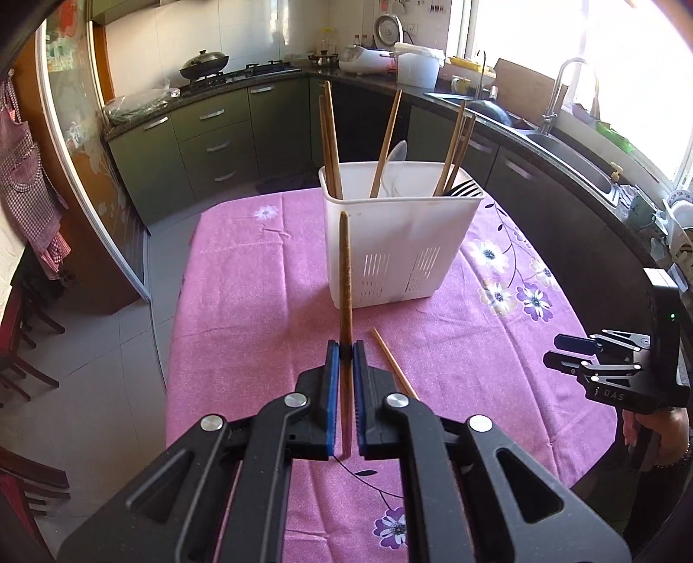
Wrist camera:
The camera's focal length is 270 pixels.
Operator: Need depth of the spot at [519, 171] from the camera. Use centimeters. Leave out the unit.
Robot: 60.6
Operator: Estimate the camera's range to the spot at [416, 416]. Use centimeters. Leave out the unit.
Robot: 6.9
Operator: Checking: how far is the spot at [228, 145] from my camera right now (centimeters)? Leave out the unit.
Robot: 136.1
